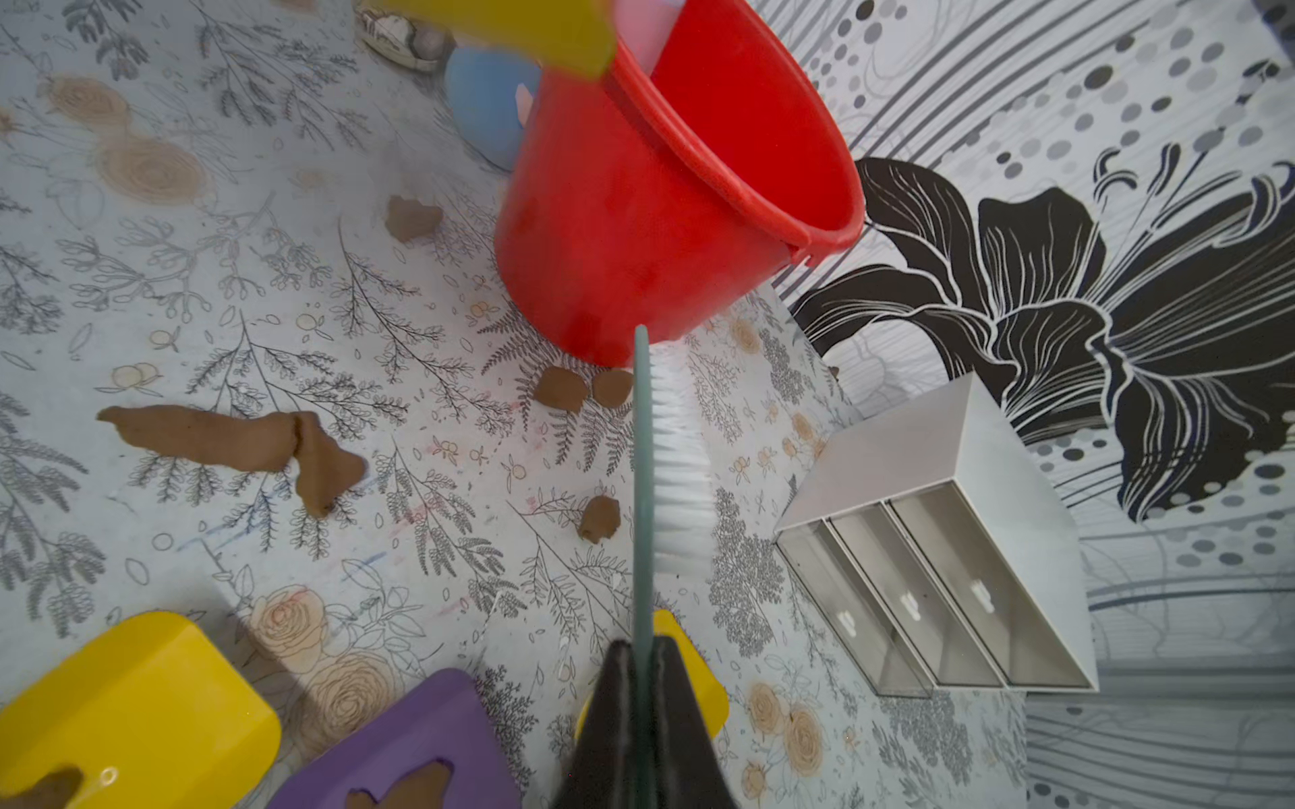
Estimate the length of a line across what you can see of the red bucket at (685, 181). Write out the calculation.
True size ≈ 24.6 cm
Edges: (498, 264), (816, 95)
Apparent size = √((816 - 498)² + (264 - 95)²) = 360 px
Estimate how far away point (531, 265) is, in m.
0.29
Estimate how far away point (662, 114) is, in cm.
18.1
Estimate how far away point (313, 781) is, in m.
0.17
